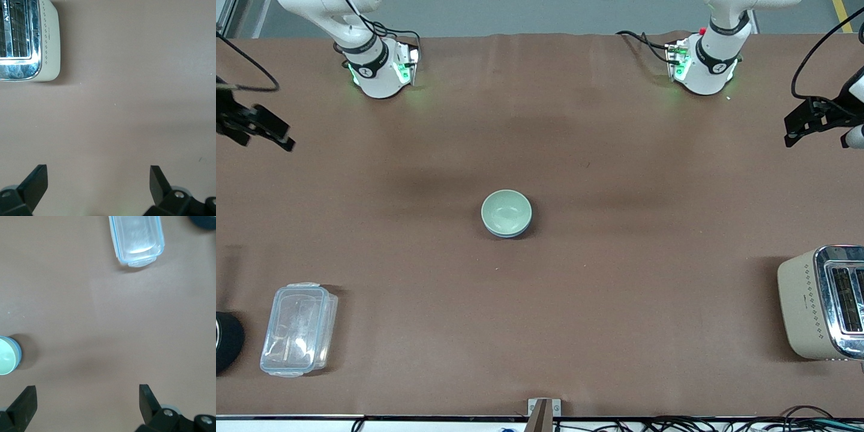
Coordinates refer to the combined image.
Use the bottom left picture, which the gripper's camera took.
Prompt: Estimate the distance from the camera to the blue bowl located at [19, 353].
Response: 0.603 m.

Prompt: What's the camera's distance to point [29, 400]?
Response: 0.130 m.

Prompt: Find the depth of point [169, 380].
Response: 0.611 m.

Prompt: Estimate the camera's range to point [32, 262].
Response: 0.596 m.

